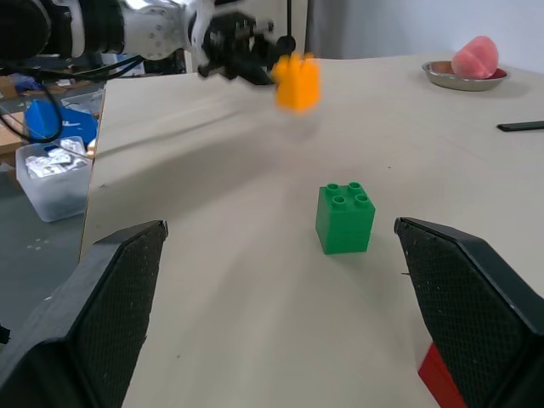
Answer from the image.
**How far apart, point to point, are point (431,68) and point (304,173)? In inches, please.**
approximately 18.3 in

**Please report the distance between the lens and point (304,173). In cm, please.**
approximately 33.2 cm

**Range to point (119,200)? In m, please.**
approximately 0.301 m

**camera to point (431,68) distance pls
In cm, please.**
approximately 63.1 cm

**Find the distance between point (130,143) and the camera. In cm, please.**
approximately 39.4 cm

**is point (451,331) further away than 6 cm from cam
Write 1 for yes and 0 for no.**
1

